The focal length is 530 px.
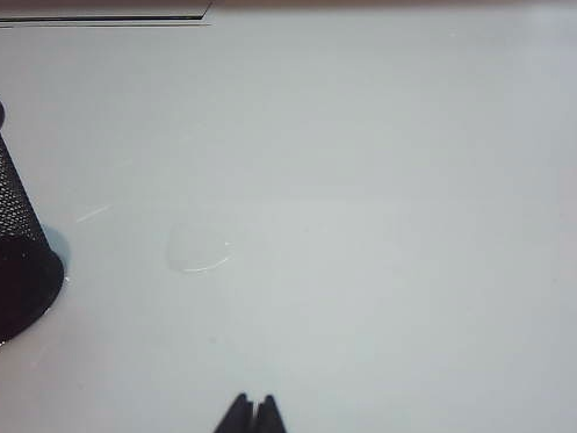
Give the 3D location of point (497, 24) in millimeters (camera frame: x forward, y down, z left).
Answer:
(565, -207, -226)

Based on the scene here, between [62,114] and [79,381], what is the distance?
0.910 feet

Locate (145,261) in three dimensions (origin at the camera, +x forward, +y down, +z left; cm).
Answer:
(30.2, 2.6, 8.1)

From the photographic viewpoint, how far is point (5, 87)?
0.494 meters

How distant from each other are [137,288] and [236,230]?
6.7cm

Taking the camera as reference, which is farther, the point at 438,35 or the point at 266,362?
the point at 438,35

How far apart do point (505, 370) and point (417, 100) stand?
263 mm

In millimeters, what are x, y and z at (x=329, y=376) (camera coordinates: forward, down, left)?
(237, 72, -18)

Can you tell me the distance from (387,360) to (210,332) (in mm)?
86

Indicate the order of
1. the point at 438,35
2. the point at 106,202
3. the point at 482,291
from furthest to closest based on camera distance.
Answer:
the point at 438,35, the point at 106,202, the point at 482,291

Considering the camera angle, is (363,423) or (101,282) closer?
(363,423)

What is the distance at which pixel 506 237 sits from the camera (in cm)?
30.3

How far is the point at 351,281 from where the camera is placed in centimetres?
28.2

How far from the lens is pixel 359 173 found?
36.0 cm

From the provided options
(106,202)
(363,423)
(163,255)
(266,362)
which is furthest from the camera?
(106,202)

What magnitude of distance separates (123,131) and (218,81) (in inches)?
4.25

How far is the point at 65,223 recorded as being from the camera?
1.094ft

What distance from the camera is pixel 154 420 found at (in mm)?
226

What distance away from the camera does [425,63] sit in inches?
19.57

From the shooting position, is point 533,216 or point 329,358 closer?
point 329,358

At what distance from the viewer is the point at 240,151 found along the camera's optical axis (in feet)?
1.281

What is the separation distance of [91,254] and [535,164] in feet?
0.963

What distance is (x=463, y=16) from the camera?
589mm
